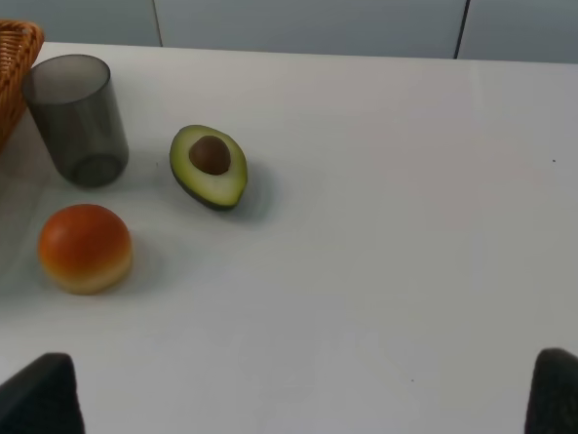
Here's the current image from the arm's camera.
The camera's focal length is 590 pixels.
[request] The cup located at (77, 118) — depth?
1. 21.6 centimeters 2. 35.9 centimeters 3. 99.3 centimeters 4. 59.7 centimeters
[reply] 2
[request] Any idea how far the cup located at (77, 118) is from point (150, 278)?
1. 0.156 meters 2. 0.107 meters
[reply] 2
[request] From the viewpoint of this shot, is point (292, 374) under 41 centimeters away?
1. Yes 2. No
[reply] 1
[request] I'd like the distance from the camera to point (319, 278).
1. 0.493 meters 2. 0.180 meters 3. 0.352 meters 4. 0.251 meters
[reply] 3
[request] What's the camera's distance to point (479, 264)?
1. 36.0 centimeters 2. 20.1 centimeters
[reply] 1
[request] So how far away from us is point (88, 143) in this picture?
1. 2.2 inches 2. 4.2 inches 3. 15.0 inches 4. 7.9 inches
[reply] 3
